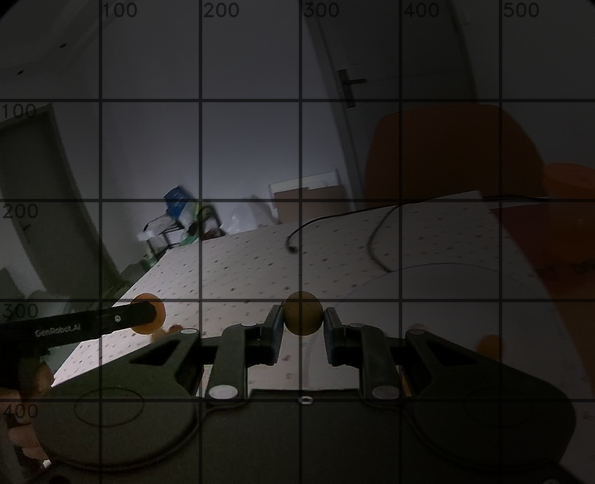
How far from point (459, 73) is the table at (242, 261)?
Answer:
1.58 m
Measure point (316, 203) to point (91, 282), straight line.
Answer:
2.25 m
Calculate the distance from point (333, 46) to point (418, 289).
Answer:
1.54 m
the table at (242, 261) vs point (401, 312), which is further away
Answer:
the table at (242, 261)
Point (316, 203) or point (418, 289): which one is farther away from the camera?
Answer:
point (316, 203)
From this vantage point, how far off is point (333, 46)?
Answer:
1.26 m
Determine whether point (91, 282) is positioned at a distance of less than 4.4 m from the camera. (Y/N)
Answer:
Y
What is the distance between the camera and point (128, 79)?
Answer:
1.52 m
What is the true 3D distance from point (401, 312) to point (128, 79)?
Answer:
2.37 m
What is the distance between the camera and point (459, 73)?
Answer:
1.18 m
